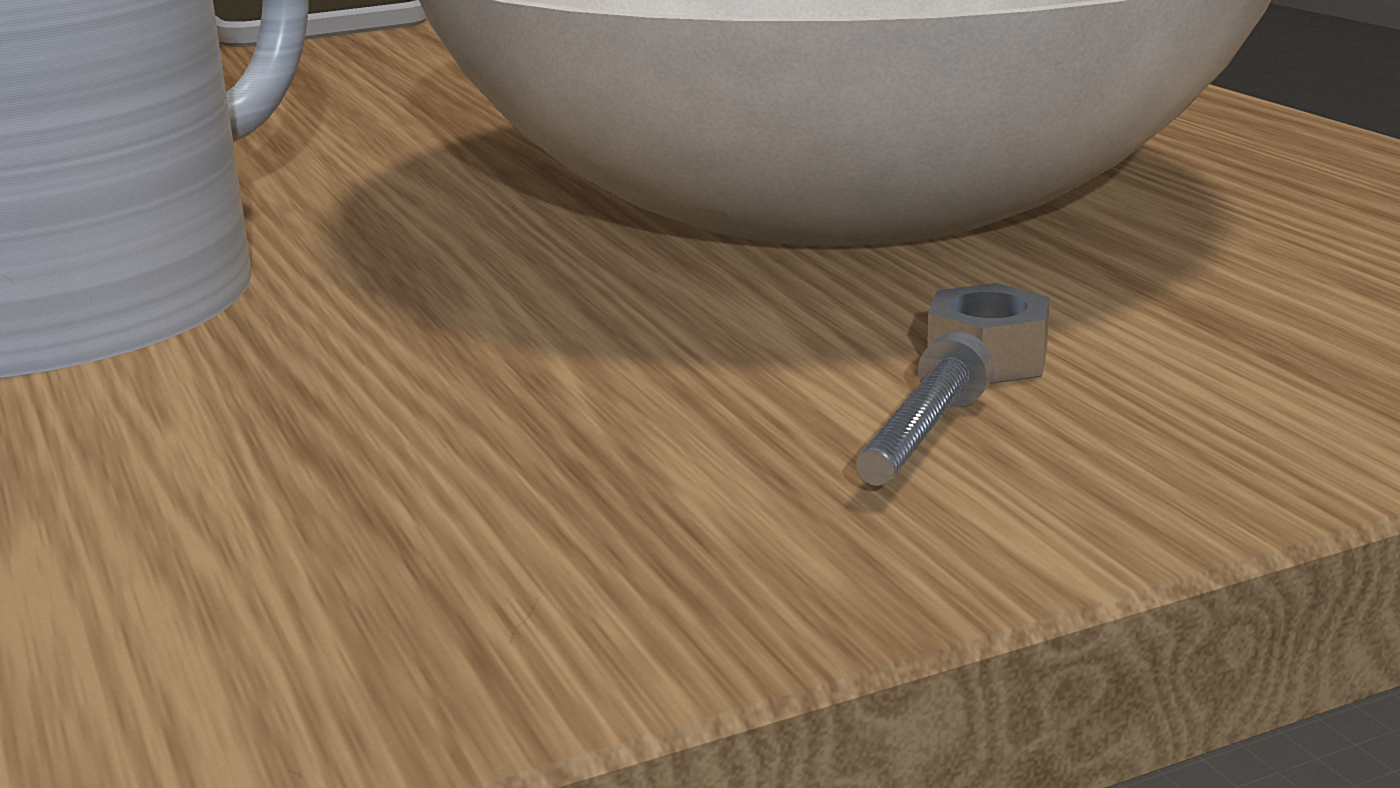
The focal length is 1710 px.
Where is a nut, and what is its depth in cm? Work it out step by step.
Location: (997, 325)
Opposite edges: (928, 330), (1047, 336)
Size in the image = √((1047 − 928)² + (336 − 330)²) = 119 px
Physical size ≈ 1.9 cm
Depth = focal length × physical size / size in the image = 1710 × 1.9 / 119 = 27.3 cm
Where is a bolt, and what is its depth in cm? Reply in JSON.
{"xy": [940, 389], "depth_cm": 26.2}
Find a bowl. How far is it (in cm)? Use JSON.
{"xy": [841, 101], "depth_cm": 29.3}
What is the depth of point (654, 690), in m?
0.20
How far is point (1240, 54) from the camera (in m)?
3.54
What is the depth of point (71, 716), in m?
0.20
